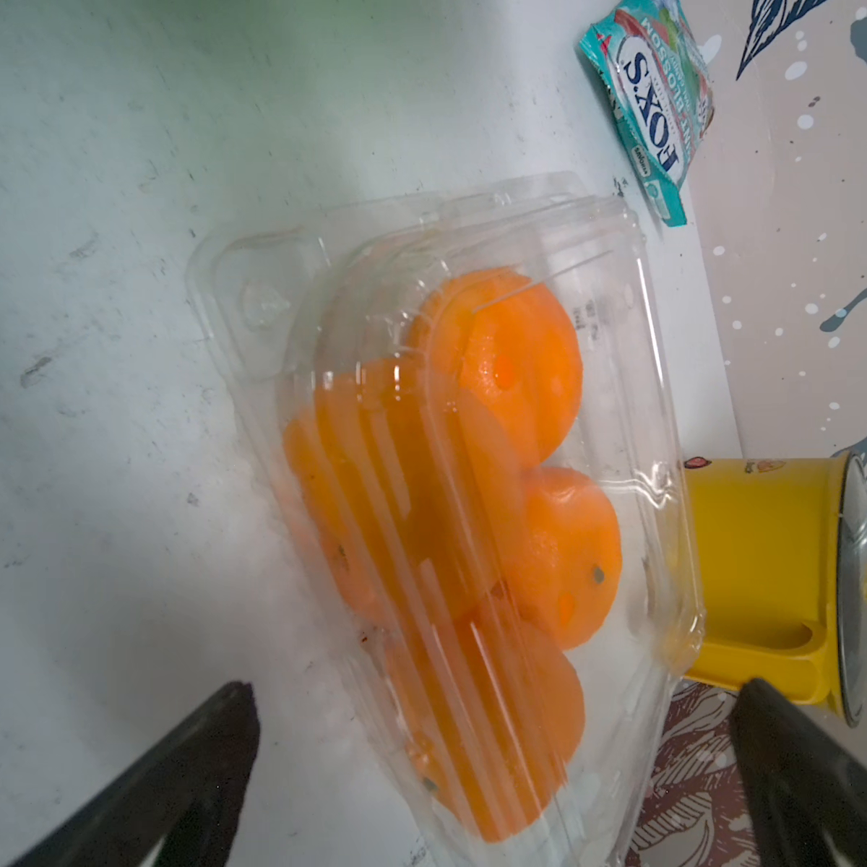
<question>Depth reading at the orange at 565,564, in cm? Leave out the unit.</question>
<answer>17.9</answer>
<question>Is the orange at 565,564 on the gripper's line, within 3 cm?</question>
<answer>no</answer>
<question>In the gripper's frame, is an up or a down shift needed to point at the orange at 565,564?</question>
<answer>down</answer>
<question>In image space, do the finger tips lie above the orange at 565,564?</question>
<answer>no</answer>
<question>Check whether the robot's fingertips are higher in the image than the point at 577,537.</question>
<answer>no</answer>
